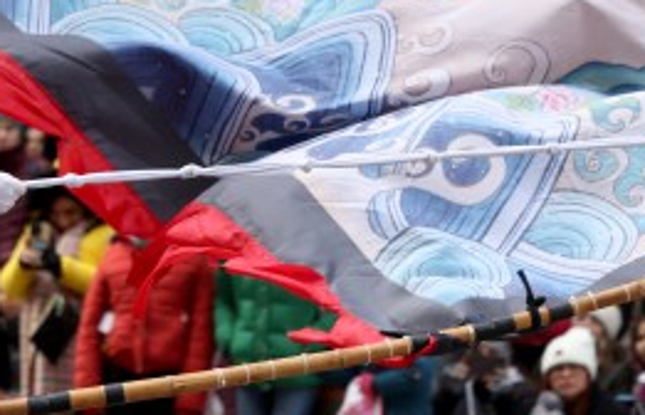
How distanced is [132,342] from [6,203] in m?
5.69

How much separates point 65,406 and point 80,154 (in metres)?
0.63

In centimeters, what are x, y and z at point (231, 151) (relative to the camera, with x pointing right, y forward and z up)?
(-23, 816, 14)

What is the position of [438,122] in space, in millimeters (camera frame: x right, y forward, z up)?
(285, 7998, 209)

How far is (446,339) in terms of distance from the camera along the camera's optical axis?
7708mm

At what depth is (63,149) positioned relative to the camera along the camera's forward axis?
8.25 m

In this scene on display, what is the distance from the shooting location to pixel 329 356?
25.6 feet

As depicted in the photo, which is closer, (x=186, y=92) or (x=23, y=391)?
(x=186, y=92)

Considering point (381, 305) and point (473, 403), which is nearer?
point (381, 305)

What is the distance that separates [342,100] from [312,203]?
1.42 feet

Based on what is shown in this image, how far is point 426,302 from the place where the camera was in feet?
25.1

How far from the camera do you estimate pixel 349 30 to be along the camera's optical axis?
8298 mm

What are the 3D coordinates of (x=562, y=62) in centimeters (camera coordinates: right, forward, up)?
(60, 814, 36)

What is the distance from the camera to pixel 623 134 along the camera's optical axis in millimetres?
8019

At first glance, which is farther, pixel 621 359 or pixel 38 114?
pixel 621 359

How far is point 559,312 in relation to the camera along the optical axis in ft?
25.3

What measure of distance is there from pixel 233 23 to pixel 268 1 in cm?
13

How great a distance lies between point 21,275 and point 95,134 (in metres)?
6.66

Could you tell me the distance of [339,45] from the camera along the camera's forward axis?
27.1 feet

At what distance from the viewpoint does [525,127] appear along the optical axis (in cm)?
797

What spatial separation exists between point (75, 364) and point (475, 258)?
6791 millimetres
